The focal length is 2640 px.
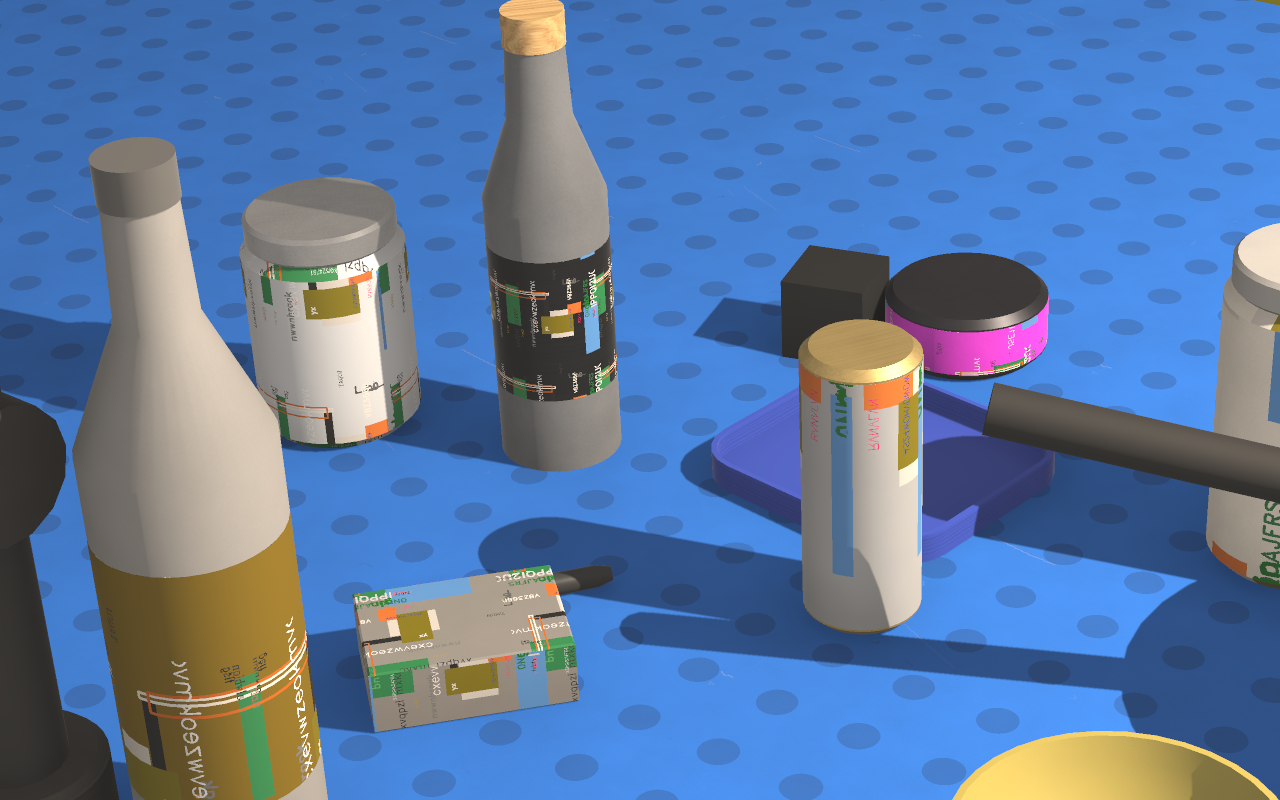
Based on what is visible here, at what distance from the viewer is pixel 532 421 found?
4.238ft

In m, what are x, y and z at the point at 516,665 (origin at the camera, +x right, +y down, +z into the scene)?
(-0.052, 0.113, 1.120)

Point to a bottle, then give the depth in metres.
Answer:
(188, 521), 0.950 metres

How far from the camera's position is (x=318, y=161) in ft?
5.379

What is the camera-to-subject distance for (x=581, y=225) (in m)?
1.243

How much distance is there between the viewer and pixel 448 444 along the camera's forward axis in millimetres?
1331

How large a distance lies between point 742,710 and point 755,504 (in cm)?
16.5

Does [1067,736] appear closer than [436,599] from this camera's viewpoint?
Yes

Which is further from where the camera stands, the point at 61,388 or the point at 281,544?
the point at 61,388

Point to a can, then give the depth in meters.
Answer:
[861,475], 1.124 meters

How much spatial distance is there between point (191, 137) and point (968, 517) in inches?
26.31

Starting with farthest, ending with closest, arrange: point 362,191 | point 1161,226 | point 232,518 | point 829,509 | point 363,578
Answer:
point 1161,226 > point 362,191 > point 363,578 > point 829,509 > point 232,518

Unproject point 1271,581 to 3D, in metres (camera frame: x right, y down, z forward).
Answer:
(0.282, 0.081, 1.179)

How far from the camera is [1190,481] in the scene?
3.469 ft

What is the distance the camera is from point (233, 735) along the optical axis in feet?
3.275

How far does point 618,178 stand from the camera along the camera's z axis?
1597mm

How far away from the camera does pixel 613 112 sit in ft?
5.526

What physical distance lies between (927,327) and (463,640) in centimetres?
34.6

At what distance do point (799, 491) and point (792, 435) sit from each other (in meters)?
0.053
